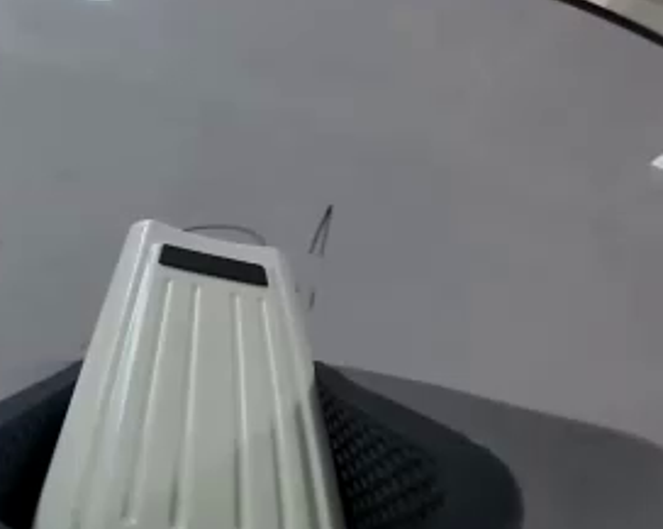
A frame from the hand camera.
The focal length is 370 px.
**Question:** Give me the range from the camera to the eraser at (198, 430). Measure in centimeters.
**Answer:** ~7.7 centimeters.

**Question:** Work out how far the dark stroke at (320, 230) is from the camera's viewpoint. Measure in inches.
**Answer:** ~9.3 inches.

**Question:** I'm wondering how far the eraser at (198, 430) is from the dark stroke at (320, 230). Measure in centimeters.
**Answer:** ~17.2 centimeters.

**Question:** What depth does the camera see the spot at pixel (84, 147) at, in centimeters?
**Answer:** ~21.5 centimeters.

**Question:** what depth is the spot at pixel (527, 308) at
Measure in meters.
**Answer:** ~0.252 meters.

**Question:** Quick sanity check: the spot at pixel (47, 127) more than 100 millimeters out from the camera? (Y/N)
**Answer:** Y.

